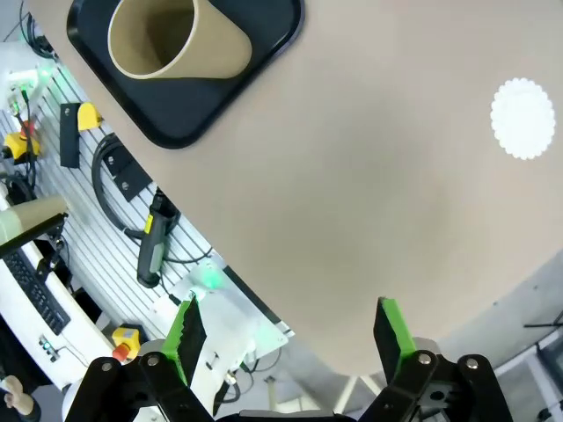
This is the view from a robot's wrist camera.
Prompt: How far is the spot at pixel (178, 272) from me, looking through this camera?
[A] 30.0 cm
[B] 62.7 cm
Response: B

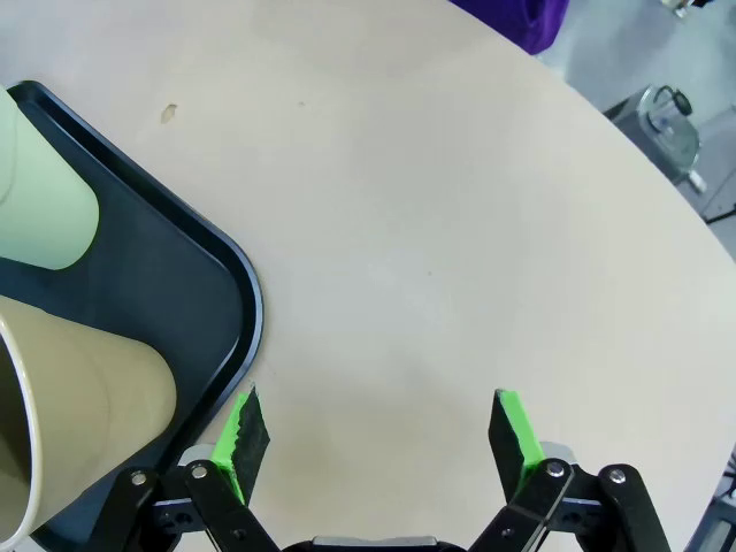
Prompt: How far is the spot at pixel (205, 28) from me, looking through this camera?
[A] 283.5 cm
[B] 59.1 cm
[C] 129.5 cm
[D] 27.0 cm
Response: D

